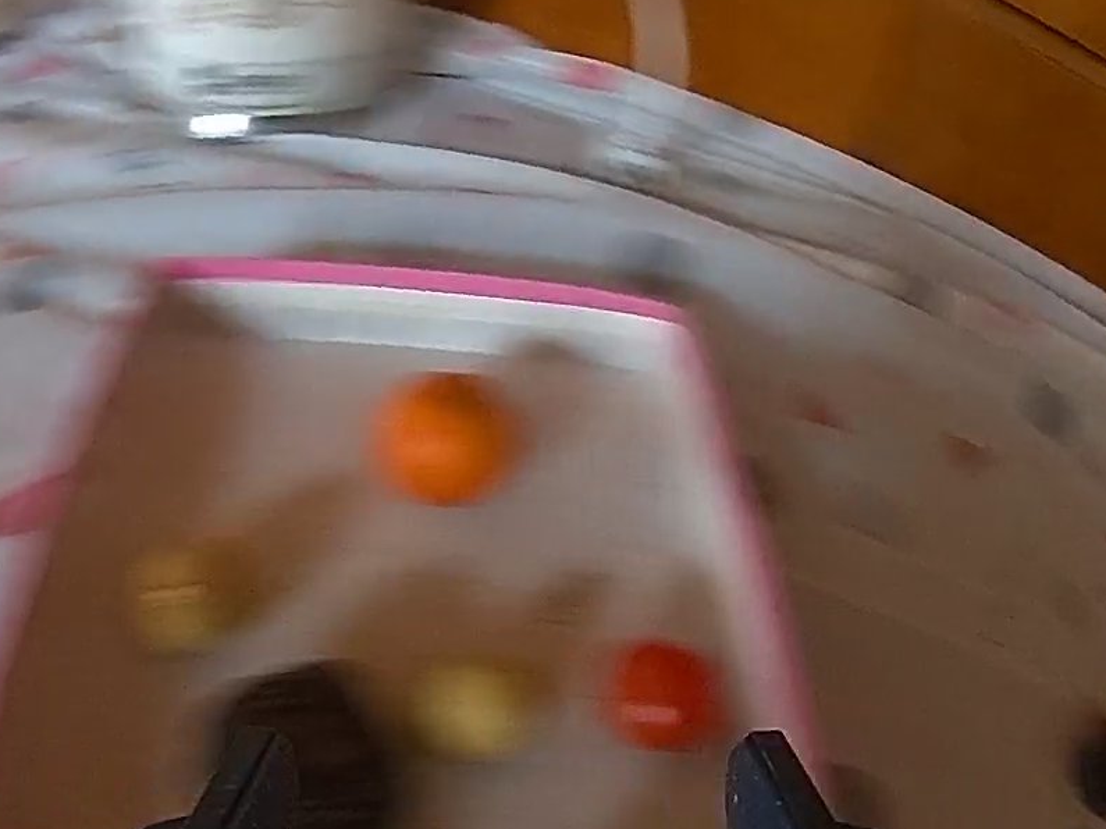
### The pink-rimmed tray @ (718, 438) won't move. To reach it, does the red fruit @ (661, 690) go up or down in the image? Answer in JSON.
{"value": "up"}

### Robot gripper fingers open to 6cm: is the red fruit @ (661, 690) too wide to fit between them? Answer in JSON.
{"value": false}

